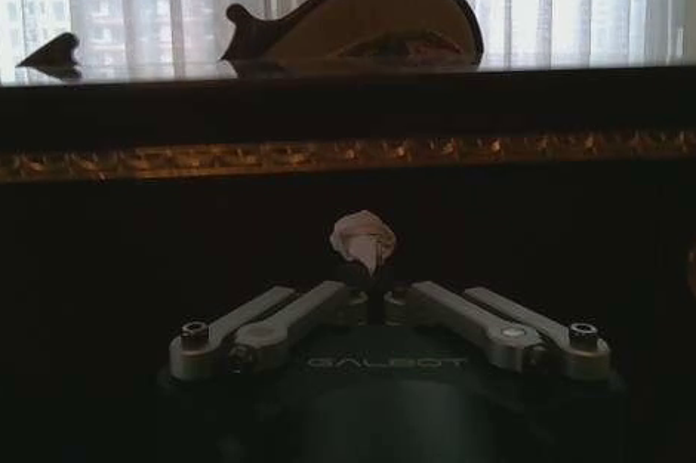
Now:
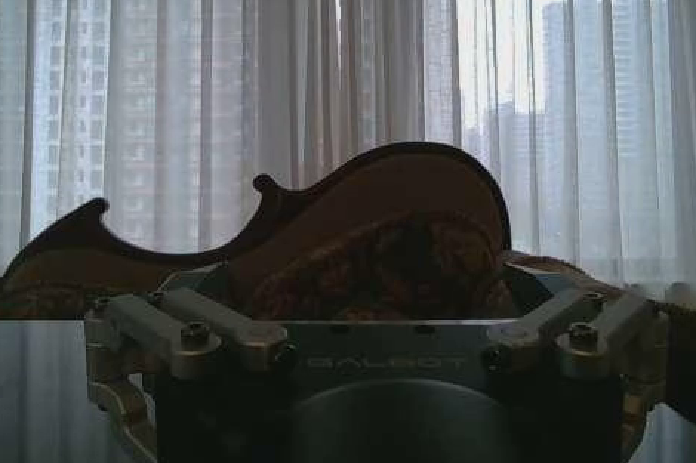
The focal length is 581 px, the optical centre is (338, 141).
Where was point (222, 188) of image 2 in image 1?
[193, 15]
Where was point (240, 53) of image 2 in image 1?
out of view
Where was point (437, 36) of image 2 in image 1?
out of view
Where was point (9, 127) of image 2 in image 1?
out of view
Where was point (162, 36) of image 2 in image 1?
out of view
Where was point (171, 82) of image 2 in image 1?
out of view
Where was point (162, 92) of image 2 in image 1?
out of view
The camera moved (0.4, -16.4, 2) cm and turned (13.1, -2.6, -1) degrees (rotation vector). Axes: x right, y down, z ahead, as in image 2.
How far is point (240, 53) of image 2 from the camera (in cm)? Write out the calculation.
In image 1: out of view, so can't triangulate
Depth ≈ 250.2 cm
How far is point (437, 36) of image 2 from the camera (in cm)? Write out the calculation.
In image 1: out of view, so can't triangulate
Depth ≈ 255.1 cm
